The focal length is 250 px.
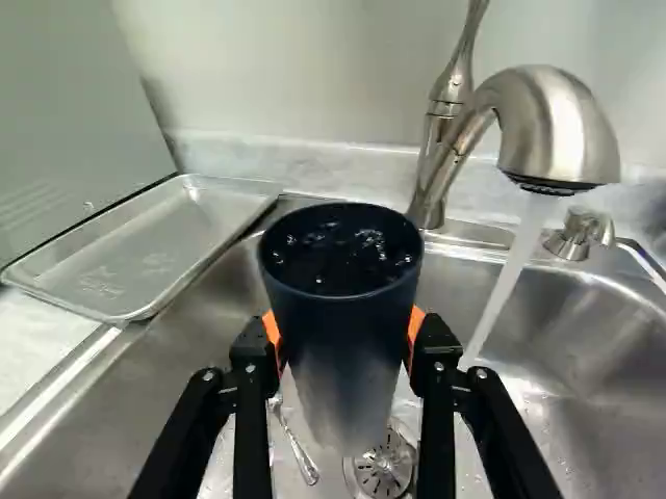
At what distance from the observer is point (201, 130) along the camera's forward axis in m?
0.48

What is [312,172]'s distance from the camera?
1.491 ft

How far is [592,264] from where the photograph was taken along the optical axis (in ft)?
1.03

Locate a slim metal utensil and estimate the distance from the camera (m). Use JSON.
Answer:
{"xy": [299, 450], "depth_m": 0.346}

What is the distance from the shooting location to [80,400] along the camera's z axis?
0.656 ft

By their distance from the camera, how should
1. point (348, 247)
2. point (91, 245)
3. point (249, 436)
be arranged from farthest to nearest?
point (91, 245)
point (348, 247)
point (249, 436)

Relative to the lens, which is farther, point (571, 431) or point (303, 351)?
point (571, 431)

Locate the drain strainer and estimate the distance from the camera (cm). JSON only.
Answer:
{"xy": [383, 469], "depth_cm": 33.3}

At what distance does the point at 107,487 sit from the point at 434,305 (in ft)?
1.33

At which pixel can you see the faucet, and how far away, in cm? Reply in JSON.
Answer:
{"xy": [557, 124], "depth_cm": 11.4}

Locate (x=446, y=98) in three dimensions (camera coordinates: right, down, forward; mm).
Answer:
(113, -174, 264)

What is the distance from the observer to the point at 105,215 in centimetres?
37.4

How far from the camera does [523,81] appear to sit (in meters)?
0.13

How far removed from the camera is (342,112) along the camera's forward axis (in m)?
0.41

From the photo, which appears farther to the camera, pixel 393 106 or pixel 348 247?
pixel 393 106

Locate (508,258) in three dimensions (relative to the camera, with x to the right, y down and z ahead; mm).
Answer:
(101, -1, 150)

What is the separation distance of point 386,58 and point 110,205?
18.63 inches

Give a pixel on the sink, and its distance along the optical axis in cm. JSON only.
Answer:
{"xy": [593, 400], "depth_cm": 31.1}

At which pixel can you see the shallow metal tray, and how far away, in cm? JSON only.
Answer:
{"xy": [168, 256], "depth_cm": 33.4}

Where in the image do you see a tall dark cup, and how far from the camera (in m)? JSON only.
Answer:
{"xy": [347, 364], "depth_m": 0.116}

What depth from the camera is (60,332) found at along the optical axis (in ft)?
0.81

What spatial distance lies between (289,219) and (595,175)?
0.488 feet

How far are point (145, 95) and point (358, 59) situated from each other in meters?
0.35
